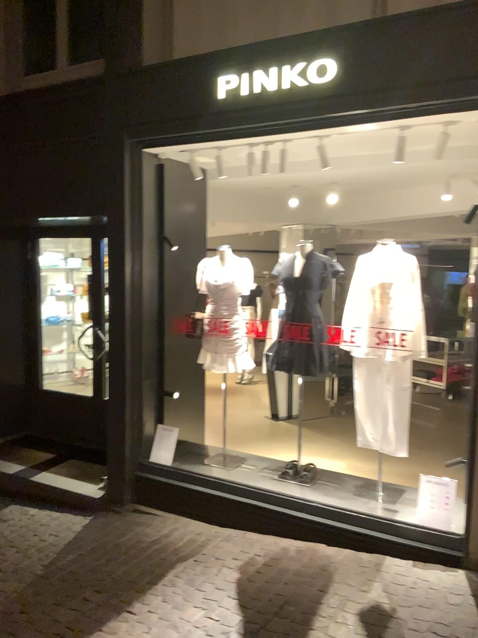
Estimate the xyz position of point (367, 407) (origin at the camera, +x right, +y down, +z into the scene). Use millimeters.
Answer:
(884, 609, 3951)

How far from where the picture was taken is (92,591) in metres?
3.24

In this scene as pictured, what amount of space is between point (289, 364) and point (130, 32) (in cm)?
270

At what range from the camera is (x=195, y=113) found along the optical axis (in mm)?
4000

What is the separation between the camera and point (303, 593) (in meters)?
3.07

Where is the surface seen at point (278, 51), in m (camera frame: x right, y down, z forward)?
(0.25, -1.68, 3.64)

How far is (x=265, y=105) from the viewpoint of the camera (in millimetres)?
3720

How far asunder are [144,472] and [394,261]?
2.47m

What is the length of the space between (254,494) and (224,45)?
324 cm

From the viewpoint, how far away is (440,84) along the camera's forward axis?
3.18m

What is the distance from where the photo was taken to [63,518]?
4.28m

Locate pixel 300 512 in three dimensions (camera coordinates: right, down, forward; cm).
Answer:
(41, 130, 386)

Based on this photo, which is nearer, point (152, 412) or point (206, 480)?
point (206, 480)

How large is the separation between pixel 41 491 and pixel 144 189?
258 centimetres

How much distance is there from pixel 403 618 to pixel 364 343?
5.41 ft

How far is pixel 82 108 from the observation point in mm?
4579

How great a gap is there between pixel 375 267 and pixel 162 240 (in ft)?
5.99

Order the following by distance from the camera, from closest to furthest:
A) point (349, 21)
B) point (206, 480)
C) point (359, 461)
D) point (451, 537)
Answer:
point (451, 537) < point (349, 21) < point (206, 480) < point (359, 461)

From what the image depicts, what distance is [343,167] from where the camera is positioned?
4.44m

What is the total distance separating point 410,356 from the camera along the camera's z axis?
3.88 m

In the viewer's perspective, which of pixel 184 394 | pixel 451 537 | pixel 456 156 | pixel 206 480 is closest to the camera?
pixel 451 537

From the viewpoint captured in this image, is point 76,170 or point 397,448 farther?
point 76,170

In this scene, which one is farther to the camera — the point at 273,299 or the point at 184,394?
the point at 184,394
